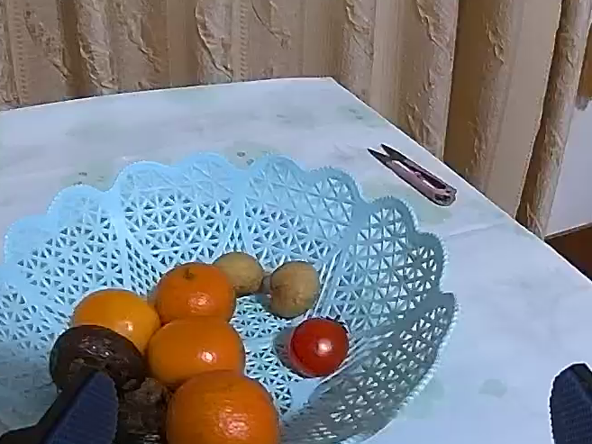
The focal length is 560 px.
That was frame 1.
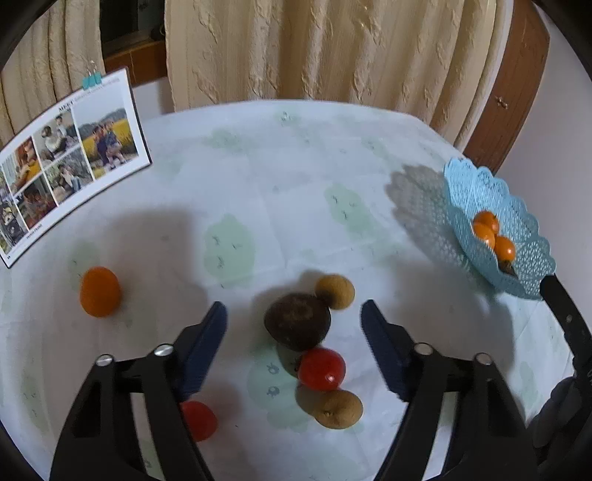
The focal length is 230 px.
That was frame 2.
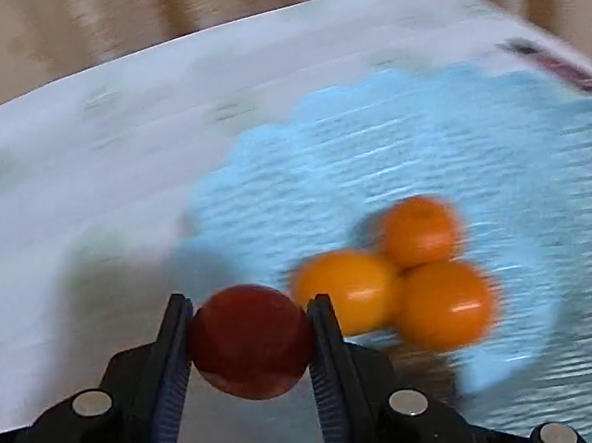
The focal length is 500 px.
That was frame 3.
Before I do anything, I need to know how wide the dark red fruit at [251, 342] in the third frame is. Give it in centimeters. Approx. 2.8 centimetres
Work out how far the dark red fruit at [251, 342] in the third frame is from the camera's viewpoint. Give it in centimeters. Approx. 10.3 centimetres
